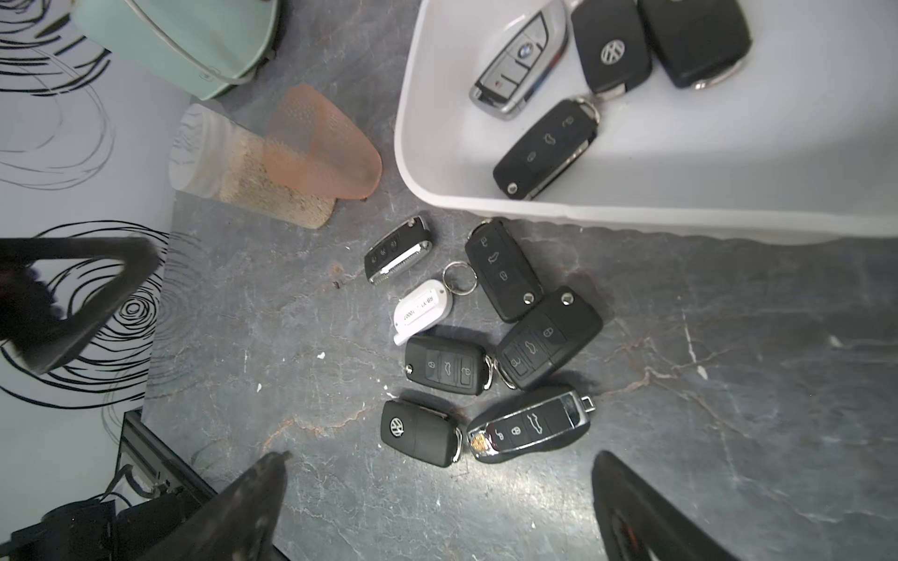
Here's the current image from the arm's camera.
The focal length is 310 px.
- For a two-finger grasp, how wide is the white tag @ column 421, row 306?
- 3 centimeters
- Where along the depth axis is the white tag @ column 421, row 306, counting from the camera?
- 24 centimeters
